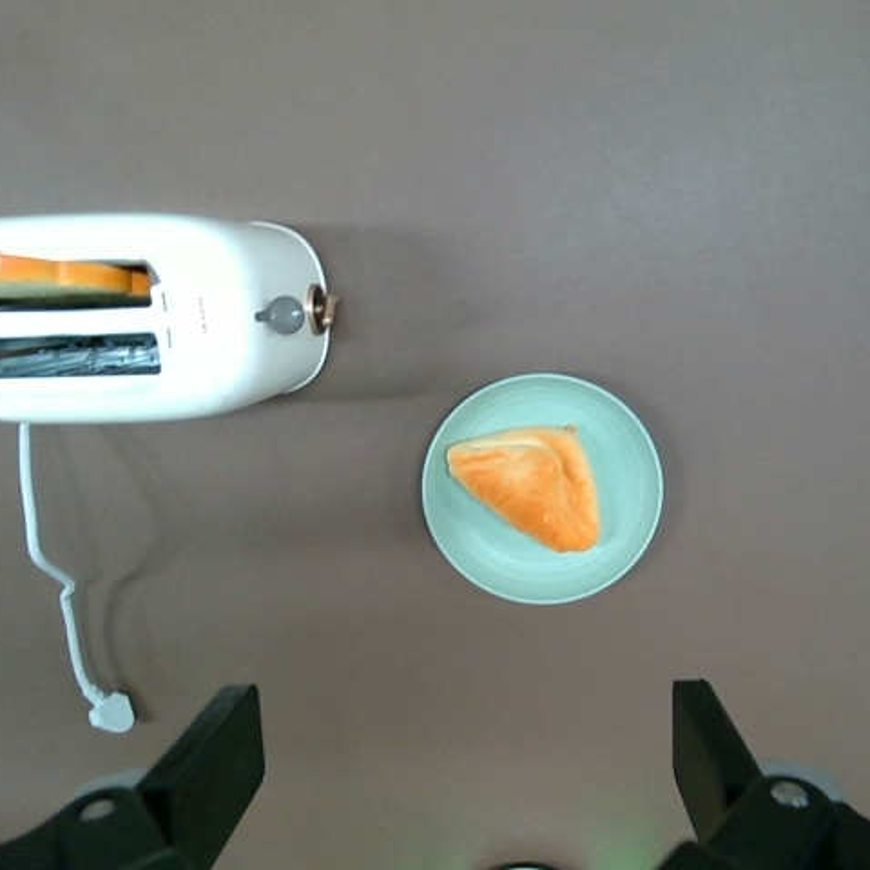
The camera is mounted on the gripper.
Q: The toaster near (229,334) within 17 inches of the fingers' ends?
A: Yes
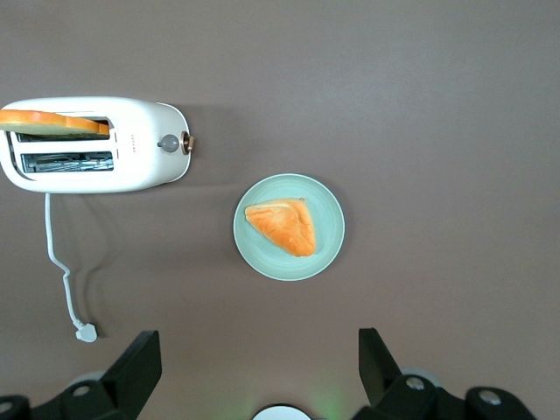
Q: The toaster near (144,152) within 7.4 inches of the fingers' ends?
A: No
